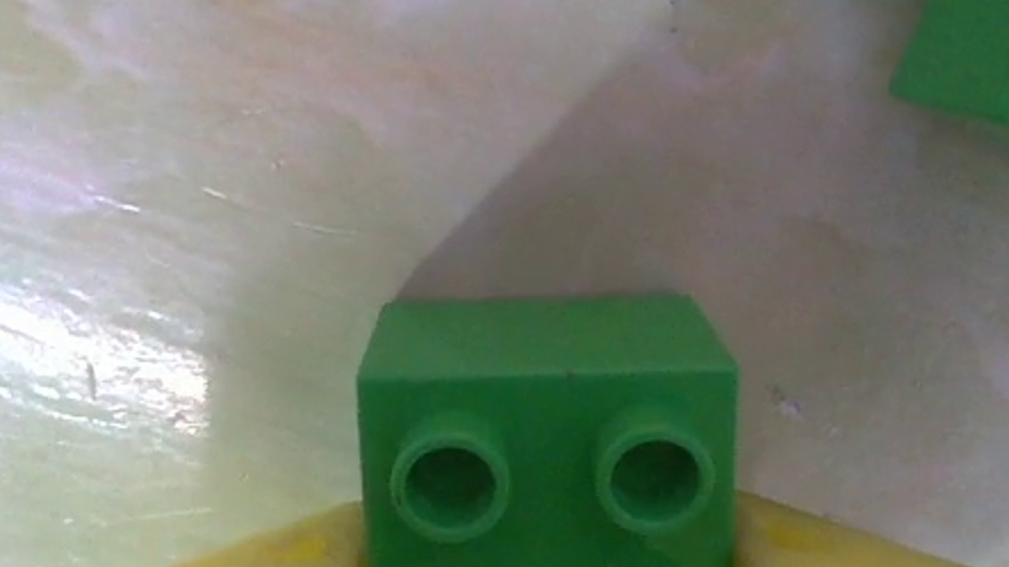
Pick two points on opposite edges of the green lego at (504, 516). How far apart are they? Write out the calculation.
Actual size: about 3.1 cm
Endpoints: (365, 516), (732, 516)
Apparent size = 732 - 365 = 367 px
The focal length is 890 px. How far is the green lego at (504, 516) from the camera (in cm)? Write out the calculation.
Distance from the camera = focal length * actual size / apparent size = 890 * 3.1 / 367 = 7.5 cm
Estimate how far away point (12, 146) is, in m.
0.085
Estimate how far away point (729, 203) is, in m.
0.090
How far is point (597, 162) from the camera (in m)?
0.088
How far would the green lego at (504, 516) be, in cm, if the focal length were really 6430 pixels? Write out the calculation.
Distance from the camera = focal length * actual size / apparent size = 6430 * 3.1 / 367 = 54.3 cm
